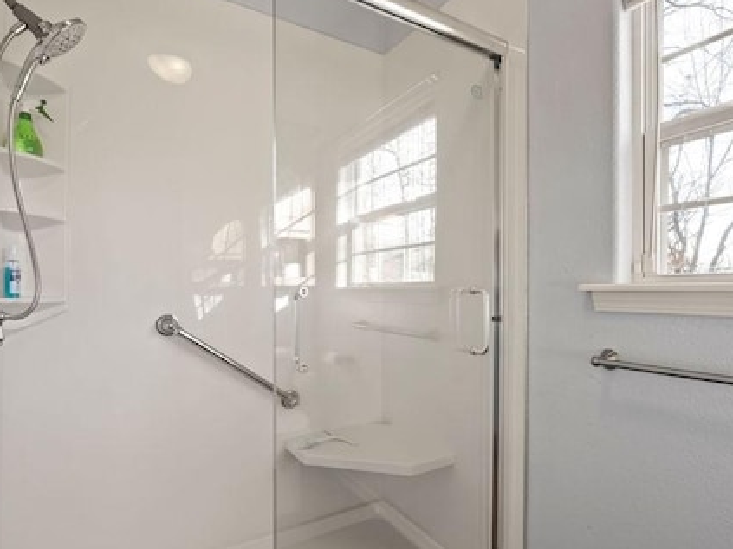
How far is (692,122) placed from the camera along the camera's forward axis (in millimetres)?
1054

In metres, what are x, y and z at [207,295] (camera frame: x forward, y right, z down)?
(1.80, -0.66, 0.09)

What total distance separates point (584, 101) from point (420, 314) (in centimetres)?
80

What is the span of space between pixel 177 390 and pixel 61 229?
72cm

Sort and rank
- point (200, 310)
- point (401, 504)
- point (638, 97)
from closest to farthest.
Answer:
1. point (638, 97)
2. point (401, 504)
3. point (200, 310)

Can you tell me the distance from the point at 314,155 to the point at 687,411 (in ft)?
3.87

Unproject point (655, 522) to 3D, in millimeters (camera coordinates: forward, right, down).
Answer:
(1010, 726, 622)

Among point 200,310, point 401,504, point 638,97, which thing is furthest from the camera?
point 200,310

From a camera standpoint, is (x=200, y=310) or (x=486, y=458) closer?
(x=486, y=458)

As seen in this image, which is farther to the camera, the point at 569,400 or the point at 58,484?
the point at 58,484

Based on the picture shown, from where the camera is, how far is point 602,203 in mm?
1172

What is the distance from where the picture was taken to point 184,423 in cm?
173

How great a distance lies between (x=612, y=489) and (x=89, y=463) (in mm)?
1749

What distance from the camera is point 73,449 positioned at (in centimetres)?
154

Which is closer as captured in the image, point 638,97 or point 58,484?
point 638,97

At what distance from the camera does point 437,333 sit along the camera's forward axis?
57.9 inches

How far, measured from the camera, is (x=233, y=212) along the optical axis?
1858 millimetres

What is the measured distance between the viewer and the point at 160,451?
1.68 m

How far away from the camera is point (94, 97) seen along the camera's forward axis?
1628mm

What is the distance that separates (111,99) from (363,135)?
3.27 ft

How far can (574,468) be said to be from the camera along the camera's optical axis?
3.97 ft

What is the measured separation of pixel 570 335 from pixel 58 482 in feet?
5.93

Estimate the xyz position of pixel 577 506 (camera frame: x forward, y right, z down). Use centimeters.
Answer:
(119, 62, 68)
